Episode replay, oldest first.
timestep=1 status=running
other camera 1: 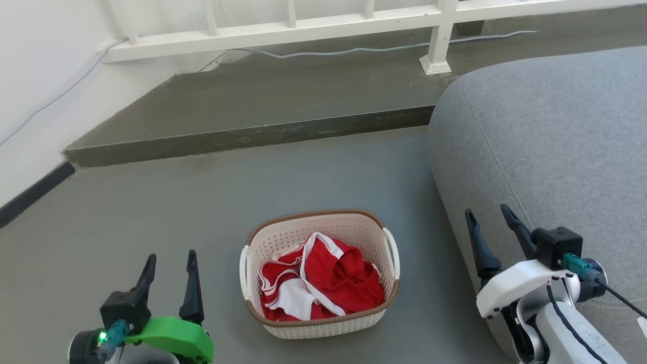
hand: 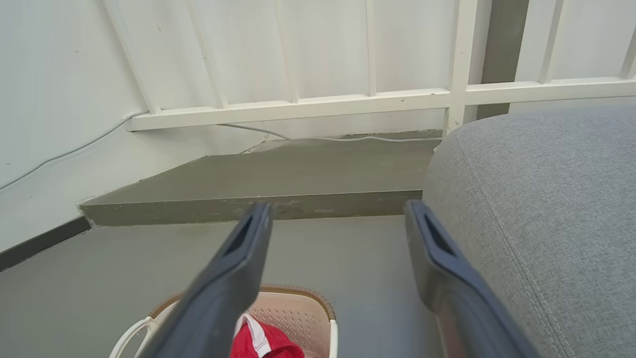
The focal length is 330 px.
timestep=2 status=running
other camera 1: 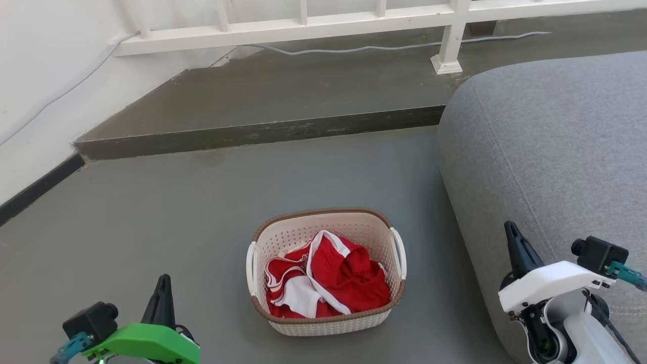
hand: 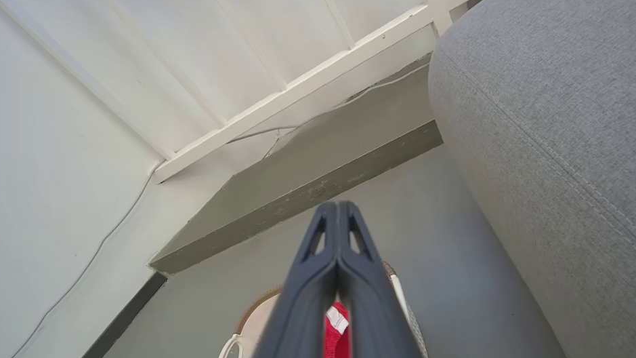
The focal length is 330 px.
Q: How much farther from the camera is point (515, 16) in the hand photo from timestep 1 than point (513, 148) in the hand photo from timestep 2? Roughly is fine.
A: 59 cm
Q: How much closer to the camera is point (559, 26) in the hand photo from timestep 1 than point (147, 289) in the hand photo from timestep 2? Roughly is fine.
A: 30 cm
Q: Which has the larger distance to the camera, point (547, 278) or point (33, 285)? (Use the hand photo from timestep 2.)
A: Point (33, 285)
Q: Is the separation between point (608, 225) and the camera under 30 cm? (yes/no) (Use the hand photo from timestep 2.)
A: Yes
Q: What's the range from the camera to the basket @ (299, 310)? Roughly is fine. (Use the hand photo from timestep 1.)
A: Around 51 cm
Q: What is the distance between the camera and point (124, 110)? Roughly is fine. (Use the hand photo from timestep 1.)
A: Around 90 cm
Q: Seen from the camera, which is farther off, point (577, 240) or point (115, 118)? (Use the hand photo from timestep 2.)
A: Point (115, 118)
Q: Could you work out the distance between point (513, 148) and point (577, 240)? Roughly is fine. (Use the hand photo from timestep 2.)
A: Around 9 cm
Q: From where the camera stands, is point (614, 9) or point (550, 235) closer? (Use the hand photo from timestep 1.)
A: Point (550, 235)
